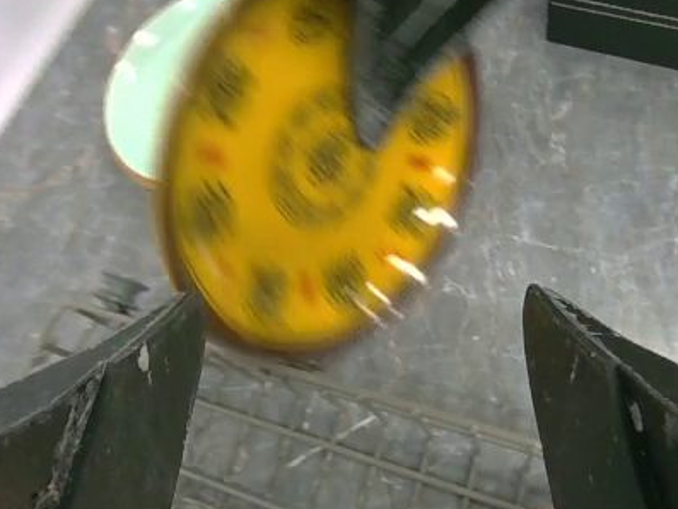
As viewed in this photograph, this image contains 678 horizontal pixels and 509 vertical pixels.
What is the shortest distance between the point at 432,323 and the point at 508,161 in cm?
12.9

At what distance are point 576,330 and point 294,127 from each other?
0.15m

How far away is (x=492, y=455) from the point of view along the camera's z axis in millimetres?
401

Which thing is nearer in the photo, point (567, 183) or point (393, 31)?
point (393, 31)

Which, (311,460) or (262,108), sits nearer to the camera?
(262,108)

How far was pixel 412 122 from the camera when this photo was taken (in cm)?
27.1

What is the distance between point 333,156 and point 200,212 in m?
0.06

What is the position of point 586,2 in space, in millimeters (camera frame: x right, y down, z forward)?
(169, -172, 440)

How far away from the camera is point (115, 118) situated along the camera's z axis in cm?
52.2

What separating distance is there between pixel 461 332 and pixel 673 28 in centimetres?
24.6

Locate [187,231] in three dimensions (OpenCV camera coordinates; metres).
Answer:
(-0.049, -0.008, 0.221)

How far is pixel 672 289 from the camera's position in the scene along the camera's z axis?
0.41 m

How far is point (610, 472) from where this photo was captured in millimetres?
95

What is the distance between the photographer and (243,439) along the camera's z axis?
17.35 inches

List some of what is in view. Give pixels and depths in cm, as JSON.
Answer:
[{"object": "pale green plate", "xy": [147, 86], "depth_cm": 53.6}]

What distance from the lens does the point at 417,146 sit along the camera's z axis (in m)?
0.28

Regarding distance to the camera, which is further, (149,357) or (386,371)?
(386,371)

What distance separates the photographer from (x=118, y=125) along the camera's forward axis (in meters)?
0.52
